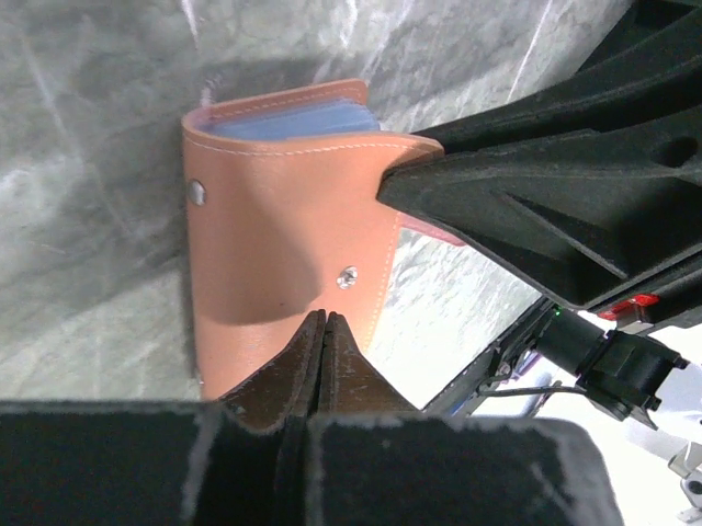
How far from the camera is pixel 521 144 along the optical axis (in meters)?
0.14

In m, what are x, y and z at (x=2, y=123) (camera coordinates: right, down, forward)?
(-0.071, -0.029, 0.095)

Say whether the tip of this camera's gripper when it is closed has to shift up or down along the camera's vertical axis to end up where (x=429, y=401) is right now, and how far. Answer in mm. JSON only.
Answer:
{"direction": "down", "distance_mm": 104}

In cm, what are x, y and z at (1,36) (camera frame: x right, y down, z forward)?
(-6.6, -4.3, 8.8)

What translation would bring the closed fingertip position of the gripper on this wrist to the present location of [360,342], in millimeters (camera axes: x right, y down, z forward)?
(11, 13, 40)

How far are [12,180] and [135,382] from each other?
81 millimetres

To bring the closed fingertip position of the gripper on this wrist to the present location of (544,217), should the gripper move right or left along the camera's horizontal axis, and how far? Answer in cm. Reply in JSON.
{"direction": "right", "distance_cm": 6.5}

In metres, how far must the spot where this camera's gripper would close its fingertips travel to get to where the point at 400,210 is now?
0.04

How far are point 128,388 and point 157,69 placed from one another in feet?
0.34

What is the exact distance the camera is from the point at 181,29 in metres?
0.11

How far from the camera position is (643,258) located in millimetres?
139

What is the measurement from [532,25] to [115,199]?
0.661 feet

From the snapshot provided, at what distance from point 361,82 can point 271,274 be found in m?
0.07

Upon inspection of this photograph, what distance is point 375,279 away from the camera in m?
0.18

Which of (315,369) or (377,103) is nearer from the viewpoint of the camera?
(315,369)

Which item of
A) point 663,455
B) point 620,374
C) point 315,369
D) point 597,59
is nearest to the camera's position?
point 315,369

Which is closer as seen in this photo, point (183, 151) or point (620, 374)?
point (183, 151)

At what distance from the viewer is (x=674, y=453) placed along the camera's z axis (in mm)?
873

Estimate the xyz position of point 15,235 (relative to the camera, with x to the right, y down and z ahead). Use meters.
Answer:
(-0.077, -0.006, 0.108)

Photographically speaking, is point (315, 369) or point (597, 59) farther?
point (597, 59)

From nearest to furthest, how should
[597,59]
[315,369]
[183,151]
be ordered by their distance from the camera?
1. [315,369]
2. [183,151]
3. [597,59]

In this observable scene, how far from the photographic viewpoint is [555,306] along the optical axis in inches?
21.48

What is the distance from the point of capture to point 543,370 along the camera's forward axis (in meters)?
0.60

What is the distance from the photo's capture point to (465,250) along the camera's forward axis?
0.30 m

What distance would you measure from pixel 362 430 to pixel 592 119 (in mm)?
134

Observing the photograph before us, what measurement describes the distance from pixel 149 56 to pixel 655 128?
0.404 ft

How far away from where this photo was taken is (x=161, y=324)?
0.15m
